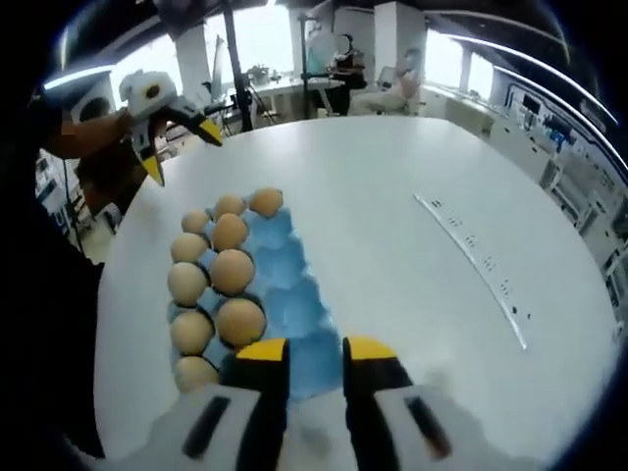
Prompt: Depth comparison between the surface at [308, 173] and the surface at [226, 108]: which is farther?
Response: The surface at [226, 108].

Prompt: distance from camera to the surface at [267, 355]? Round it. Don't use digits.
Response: Three inches.

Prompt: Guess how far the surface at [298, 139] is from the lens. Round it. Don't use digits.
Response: Eighteen inches.

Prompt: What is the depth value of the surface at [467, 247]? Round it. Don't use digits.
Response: Nine inches.

